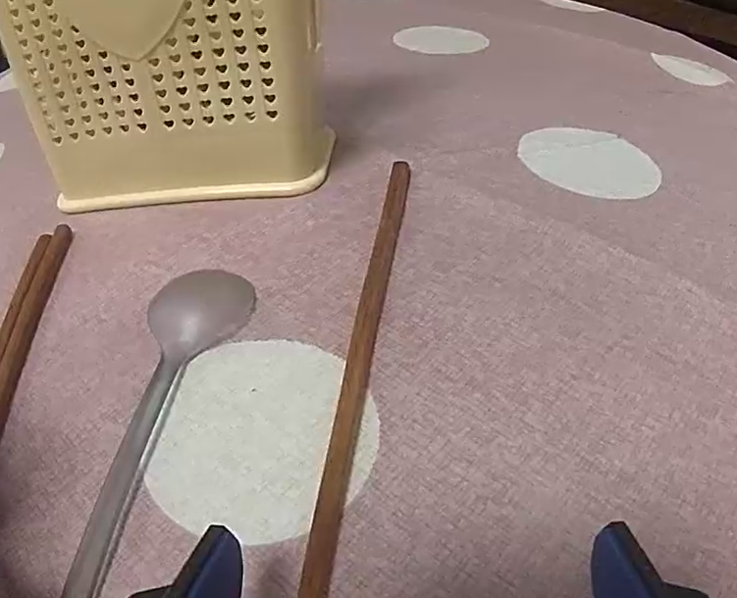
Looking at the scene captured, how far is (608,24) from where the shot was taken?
460 millimetres

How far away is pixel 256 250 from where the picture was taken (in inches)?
9.01

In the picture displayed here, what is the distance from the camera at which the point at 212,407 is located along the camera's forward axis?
6.82 inches

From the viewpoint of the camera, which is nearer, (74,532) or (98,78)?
(74,532)

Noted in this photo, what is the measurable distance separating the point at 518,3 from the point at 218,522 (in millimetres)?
517

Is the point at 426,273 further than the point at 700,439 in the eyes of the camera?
Yes

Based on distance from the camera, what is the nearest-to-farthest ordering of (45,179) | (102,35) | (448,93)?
1. (102,35)
2. (45,179)
3. (448,93)

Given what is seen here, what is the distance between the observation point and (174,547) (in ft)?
0.456

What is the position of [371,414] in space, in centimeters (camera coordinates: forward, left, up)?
(16.8, -0.1, -3.2)

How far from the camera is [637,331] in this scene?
7.30 inches

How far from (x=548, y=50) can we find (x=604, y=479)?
1.124 feet

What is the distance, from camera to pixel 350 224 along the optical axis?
0.238 metres

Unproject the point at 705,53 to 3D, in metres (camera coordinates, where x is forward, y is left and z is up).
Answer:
(0.418, -0.272, 0.215)

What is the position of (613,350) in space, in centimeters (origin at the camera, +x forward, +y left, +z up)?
(18.0, -7.8, -1.5)

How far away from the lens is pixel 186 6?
20.1cm

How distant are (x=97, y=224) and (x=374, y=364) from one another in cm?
15.6

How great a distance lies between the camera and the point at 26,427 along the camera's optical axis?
0.563 ft

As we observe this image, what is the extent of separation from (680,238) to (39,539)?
9.95 inches

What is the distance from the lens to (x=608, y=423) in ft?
0.523

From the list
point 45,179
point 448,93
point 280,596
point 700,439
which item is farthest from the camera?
point 448,93

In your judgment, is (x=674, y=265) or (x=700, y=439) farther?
(x=674, y=265)

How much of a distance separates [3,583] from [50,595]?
17 mm

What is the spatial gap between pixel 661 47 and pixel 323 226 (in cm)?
35.6
